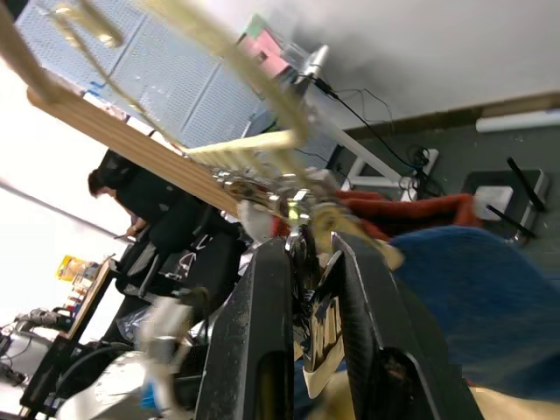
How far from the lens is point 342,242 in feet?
0.294

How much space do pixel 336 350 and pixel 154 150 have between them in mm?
544

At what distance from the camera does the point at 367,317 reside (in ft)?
0.219

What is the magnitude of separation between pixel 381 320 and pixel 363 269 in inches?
0.59

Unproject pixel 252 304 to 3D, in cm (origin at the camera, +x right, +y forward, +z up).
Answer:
(-0.6, 6.7, -1.8)

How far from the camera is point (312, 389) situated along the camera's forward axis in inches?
4.30

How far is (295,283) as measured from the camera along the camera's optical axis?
0.297 feet

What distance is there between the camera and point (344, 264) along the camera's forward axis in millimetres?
88

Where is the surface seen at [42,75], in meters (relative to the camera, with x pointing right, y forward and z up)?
(-0.313, 0.446, 0.178)

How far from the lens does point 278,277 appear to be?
7.4 centimetres

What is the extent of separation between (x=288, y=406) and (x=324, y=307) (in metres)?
0.039

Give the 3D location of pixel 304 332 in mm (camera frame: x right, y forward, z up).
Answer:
(6, 97, -34)

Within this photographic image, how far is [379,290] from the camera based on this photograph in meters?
0.071

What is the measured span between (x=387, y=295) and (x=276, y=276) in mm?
23

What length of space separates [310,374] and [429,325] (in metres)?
0.051

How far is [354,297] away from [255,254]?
2.5cm

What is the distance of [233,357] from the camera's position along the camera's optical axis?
0.197 feet

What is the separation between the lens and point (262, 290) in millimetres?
70
